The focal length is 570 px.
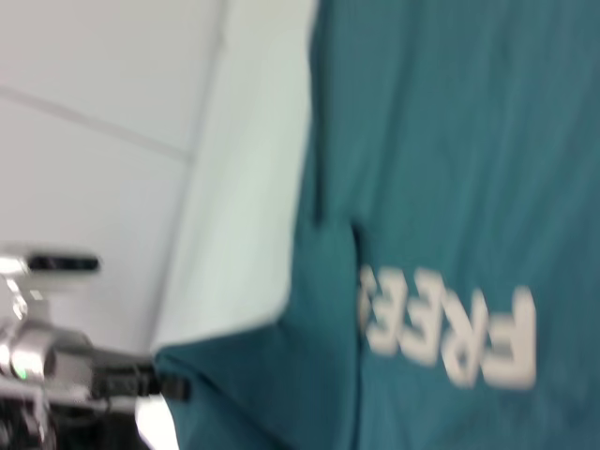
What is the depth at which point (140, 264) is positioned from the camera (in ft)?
2.991

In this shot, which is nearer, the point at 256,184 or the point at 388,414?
the point at 388,414

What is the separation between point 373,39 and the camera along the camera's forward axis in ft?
1.675

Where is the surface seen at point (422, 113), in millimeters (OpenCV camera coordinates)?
(89, -87, 436)

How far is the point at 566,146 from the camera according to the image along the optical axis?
321 millimetres

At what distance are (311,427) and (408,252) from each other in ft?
0.530

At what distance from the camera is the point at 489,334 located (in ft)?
1.100

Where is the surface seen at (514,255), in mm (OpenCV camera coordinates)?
(122, 16, 334)

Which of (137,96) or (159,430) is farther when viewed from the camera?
(137,96)

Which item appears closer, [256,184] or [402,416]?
[402,416]

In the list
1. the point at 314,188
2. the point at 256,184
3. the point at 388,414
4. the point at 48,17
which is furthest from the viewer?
the point at 48,17

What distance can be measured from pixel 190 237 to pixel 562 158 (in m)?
0.612

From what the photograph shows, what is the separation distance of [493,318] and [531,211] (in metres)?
0.066

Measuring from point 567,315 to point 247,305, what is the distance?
395 mm

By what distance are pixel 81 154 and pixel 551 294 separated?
2.413 ft

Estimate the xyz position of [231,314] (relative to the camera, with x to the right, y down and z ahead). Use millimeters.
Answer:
(-87, 102, 665)

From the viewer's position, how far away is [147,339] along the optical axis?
0.918 m

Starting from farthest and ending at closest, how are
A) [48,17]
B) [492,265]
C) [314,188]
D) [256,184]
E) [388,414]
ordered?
[48,17] > [256,184] > [314,188] > [388,414] > [492,265]

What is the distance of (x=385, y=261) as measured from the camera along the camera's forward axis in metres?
0.439

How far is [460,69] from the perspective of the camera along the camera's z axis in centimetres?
40.9

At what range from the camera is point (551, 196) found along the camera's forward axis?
32.2 cm

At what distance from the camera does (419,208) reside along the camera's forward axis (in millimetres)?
418

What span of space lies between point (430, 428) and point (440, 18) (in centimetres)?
29.9
